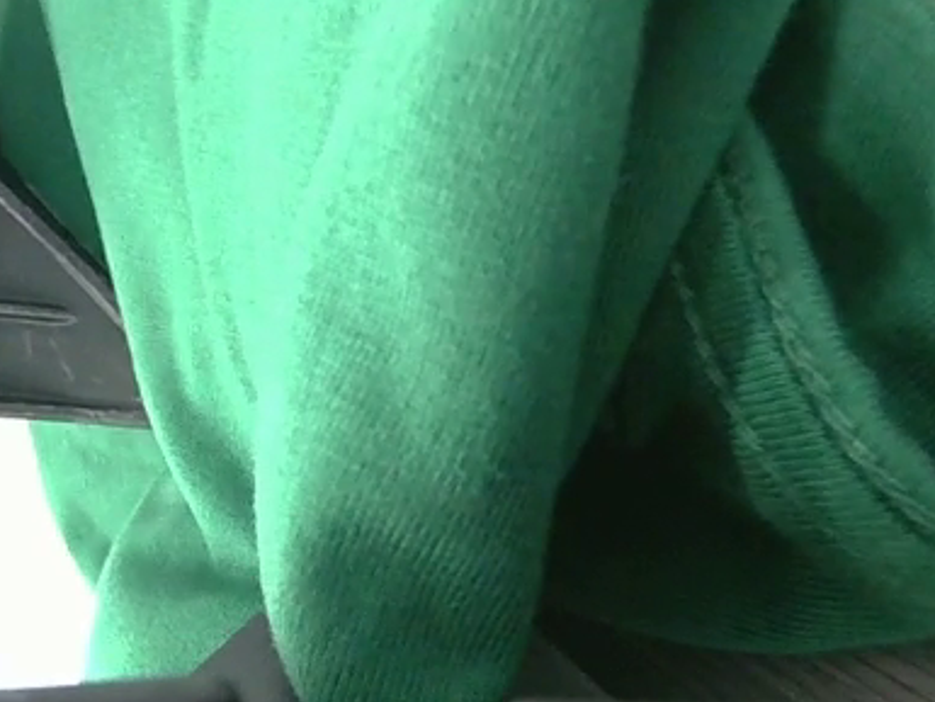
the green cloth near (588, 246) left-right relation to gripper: right
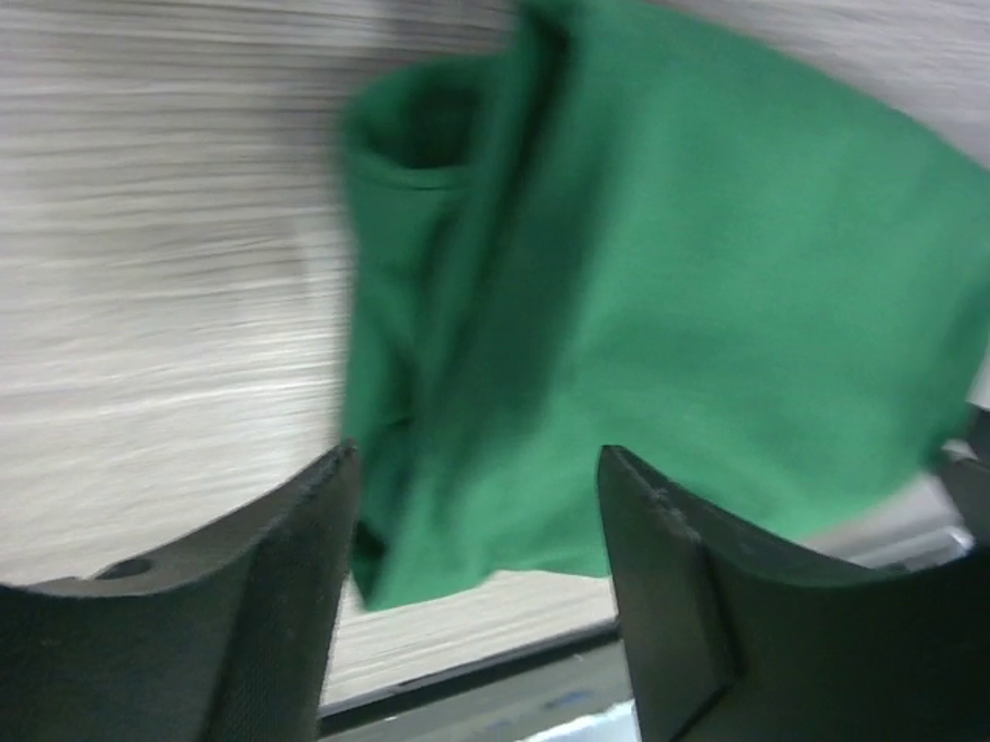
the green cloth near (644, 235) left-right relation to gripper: right
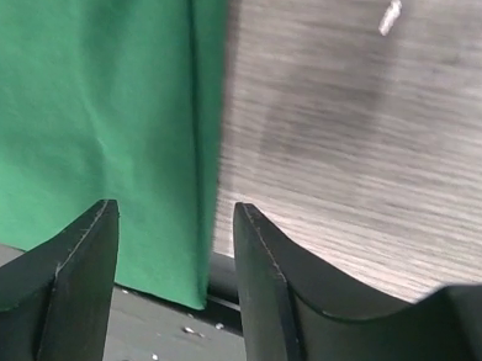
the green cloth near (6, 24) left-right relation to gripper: left
